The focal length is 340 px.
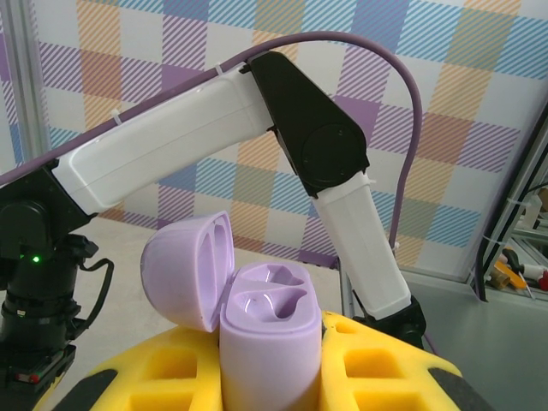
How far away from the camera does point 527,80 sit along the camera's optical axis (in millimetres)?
592

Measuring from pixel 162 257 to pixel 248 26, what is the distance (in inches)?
25.78

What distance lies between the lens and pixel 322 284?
659 millimetres

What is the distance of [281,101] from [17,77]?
0.711 metres

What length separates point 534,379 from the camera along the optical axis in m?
0.525

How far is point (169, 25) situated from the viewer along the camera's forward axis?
0.641 metres

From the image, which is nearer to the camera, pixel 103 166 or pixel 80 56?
pixel 103 166

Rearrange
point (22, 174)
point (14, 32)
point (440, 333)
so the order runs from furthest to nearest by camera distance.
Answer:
point (14, 32) > point (440, 333) > point (22, 174)

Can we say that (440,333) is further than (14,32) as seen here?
No

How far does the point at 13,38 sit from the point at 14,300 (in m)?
0.612

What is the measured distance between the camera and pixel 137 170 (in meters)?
0.279

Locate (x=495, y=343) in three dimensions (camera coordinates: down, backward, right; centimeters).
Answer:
(24.2, -58.6, 39.9)

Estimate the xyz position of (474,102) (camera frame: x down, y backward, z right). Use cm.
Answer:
(-19.3, -61.7, 38.1)

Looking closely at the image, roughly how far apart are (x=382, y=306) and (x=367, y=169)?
371 mm

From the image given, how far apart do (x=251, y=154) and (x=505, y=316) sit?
0.607 metres

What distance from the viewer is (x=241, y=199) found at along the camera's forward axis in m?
0.764

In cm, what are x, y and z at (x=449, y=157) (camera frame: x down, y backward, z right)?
(-9.8, -66.2, 35.7)

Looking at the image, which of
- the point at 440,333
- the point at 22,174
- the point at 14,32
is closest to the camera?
the point at 22,174

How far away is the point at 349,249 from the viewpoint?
0.345 m

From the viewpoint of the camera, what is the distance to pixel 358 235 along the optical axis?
339 mm

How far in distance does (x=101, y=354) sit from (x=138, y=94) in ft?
1.671

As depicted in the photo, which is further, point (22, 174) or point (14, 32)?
point (14, 32)

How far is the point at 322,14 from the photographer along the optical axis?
59.6cm
